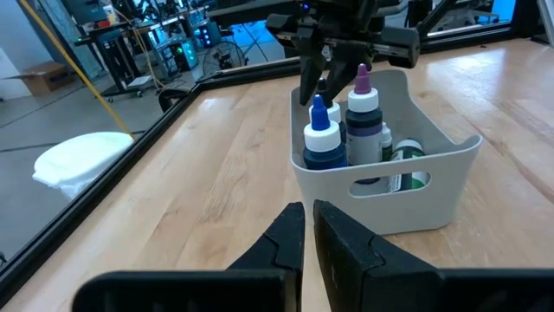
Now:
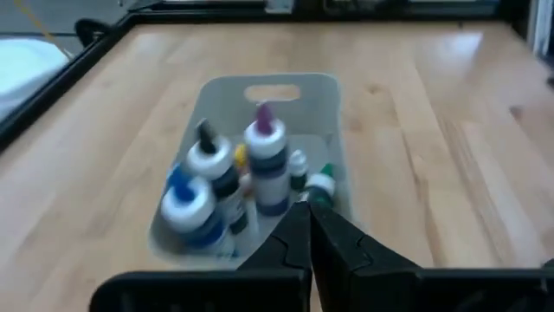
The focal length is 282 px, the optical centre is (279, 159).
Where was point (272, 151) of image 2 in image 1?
[368, 107]
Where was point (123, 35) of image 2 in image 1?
[194, 99]
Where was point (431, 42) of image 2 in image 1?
[460, 59]
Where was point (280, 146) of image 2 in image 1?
[375, 104]
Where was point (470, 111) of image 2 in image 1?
[520, 93]
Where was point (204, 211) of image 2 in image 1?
[337, 138]
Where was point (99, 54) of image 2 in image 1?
[178, 112]
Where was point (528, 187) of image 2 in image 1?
out of view
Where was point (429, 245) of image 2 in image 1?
[530, 182]
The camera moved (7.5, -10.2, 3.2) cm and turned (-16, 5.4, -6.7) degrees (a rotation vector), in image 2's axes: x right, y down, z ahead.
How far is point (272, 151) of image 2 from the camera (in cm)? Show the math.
Match in image 1: (368, 107)
Lens distortion: small
Corrected for the turn = (368, 107) rotated by (16, -5.4, 6.7) degrees = (357, 32)
Disparity in y = 32 − 151 = -119 px
Pixels from centre = 32 − 159 = -127 px
Depth = (focal length × move down − pixels from centre × move ahead) / disparity = (282 × (-10.2) − (-127) × 3.2) / (-119) = (-2876.4 − (-406.4)) / (-119) = -2470 / (-119) = 20.8 cm
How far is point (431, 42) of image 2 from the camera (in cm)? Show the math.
Match in image 1: (460, 59)
Lens distortion: small
Corrected for the turn = (460, 59) rotated by (16, -5.4, 6.7) degrees = (462, -8)
Disparity in y = -8 − 42 = -50 px
Pixels from centre = -8 − 159 = -167 px
Depth = (focal length × move down − pixels from centre × move ahead) / disparity = (282 × (-10.2) − (-167) × 3.2) / (-50) = (-2876.4 − (-534.4)) / (-50) = -2342 / (-50) = 46.8 cm
